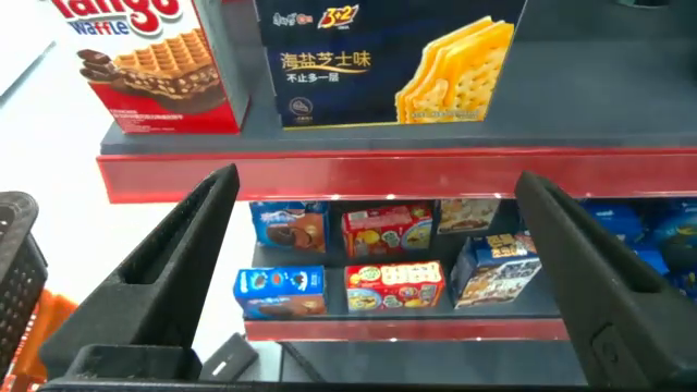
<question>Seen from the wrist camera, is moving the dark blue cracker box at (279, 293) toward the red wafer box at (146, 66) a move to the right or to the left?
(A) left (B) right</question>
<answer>A</answer>
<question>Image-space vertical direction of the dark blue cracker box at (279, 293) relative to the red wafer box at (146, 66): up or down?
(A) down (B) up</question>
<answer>A</answer>
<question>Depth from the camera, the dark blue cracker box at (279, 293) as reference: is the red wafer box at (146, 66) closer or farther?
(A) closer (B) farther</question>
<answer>A</answer>
